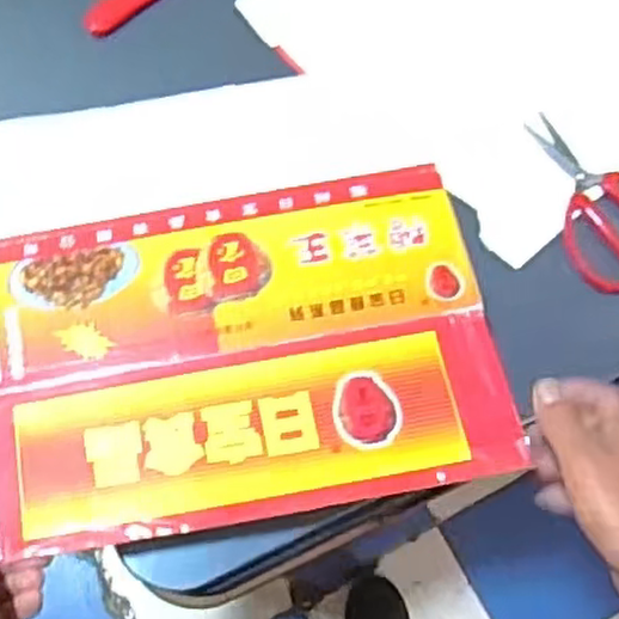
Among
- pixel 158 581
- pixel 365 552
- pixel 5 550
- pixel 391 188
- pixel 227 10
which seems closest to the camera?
pixel 5 550

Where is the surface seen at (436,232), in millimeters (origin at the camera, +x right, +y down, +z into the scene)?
(81, -49, 554)

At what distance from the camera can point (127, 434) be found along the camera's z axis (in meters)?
0.486

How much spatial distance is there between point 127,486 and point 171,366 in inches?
3.10

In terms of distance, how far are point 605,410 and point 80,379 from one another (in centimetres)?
31.2

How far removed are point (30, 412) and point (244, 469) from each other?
0.446 ft

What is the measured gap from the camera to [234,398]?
50.0cm

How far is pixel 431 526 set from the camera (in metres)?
1.313

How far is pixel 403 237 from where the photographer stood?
0.549 m

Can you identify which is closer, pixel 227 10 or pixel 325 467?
pixel 325 467

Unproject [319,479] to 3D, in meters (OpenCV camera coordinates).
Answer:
(0.005, 0.100, 0.478)

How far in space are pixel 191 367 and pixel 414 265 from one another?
15.8 centimetres

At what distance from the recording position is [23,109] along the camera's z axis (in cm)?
60.8

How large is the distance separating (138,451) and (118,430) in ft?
0.059

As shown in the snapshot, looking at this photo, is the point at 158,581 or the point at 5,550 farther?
the point at 158,581

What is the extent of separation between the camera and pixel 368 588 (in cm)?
127.0

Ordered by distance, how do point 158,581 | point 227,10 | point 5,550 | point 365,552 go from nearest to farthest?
point 5,550 → point 158,581 → point 227,10 → point 365,552

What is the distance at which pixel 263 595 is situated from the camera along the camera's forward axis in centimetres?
124.0

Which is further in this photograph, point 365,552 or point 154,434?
point 365,552

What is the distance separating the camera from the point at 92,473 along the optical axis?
0.475 metres

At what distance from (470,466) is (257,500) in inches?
4.99

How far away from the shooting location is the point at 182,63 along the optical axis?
0.639 m

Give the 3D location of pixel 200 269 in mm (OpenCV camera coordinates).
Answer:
(-71, -25, 528)
